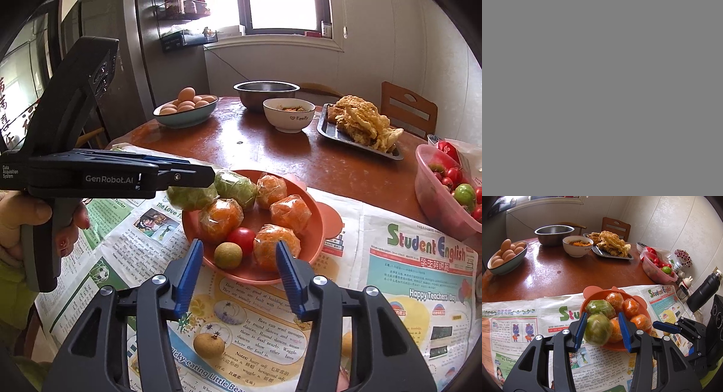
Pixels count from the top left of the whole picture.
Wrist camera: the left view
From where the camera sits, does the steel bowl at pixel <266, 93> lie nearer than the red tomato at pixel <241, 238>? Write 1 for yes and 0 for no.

0

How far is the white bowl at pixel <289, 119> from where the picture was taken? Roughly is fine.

Roughly 33 cm.

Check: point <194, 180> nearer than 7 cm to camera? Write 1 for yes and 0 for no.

0

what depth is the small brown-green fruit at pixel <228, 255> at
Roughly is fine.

Roughly 15 cm.

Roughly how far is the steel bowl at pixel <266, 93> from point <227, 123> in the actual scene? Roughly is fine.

Roughly 13 cm.

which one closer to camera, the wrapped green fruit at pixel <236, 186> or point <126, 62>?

The wrapped green fruit at pixel <236, 186>.

